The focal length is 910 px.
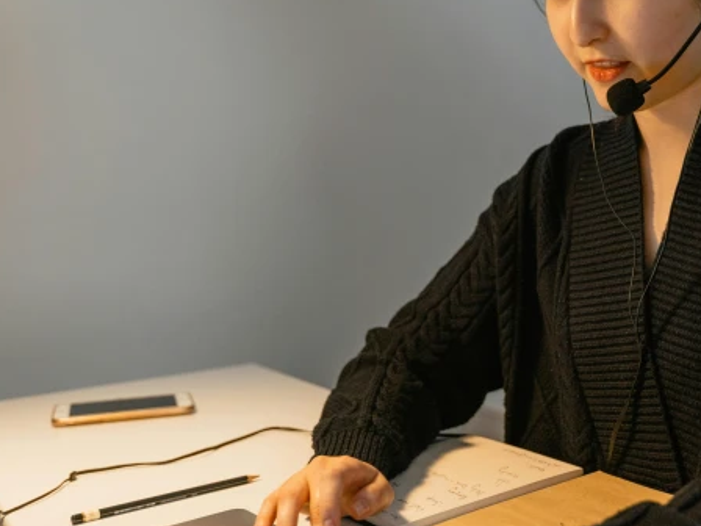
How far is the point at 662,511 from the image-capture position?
1.83 ft

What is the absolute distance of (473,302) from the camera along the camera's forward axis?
0.98m

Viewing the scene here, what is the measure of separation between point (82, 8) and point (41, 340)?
463mm

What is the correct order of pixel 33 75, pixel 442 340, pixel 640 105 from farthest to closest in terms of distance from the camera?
1. pixel 33 75
2. pixel 442 340
3. pixel 640 105

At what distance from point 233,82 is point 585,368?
2.44 feet

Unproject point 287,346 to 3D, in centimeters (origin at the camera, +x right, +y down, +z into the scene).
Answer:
(-10, 13, 147)

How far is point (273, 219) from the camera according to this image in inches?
56.4

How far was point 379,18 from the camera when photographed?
149cm

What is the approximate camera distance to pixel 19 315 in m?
1.27

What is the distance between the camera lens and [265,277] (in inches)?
56.6

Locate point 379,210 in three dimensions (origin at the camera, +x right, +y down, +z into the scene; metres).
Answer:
(0.05, -0.09, 1.52)

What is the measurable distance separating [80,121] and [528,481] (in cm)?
83

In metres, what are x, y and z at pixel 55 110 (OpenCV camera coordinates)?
(-0.40, -0.21, 1.27)

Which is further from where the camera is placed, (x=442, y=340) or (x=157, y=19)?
(x=157, y=19)

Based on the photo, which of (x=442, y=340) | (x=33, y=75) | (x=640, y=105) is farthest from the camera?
(x=33, y=75)

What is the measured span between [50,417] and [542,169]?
648mm

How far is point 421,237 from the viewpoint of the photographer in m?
1.58

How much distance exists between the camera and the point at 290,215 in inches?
56.9

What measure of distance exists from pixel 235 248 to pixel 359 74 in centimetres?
35

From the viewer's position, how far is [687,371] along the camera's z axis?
0.80m

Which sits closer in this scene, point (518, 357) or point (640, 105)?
point (640, 105)

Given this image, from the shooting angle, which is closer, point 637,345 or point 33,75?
point 637,345

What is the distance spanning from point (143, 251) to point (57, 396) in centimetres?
24
